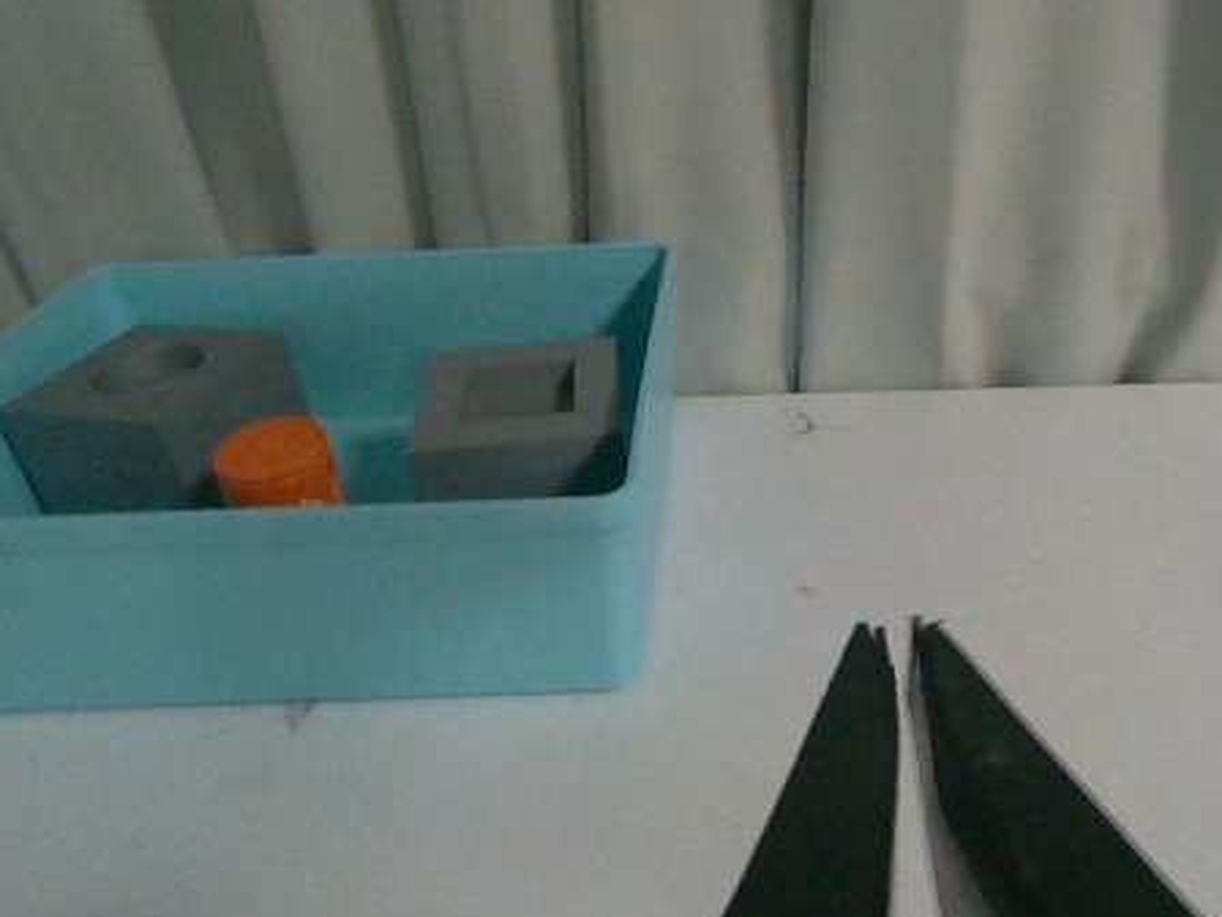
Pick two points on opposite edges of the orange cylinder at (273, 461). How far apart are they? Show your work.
Actual span ≈ 4.7 cm
Opposite edges: (214, 465), (333, 458)
Apparent span = √((333 - 214)² + (465 - 458)²) = 119 px
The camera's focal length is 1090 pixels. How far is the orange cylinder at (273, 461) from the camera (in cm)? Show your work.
Depth = focal length · actual span / apparent span = 1090 · 4.7 / 119 = 43.1 cm
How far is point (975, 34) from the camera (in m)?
0.515
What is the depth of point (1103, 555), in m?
0.507
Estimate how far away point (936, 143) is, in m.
0.546
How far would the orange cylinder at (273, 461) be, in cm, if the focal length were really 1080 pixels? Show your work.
Depth = focal length · actual span / apparent span = 1080 · 4.7 / 119 = 42.7 cm
